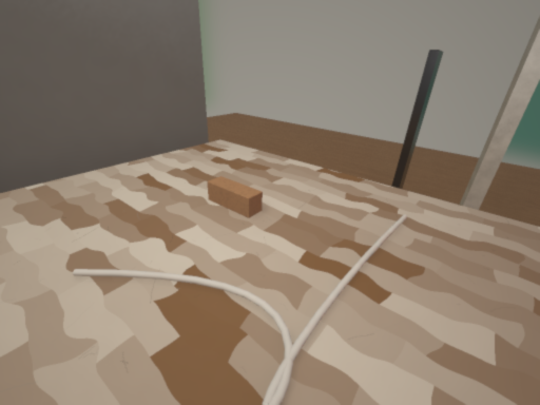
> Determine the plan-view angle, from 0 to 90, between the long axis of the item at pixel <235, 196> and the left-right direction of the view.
38°
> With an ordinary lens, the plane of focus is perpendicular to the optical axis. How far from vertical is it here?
28°
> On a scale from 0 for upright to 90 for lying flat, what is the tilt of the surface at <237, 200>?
1°
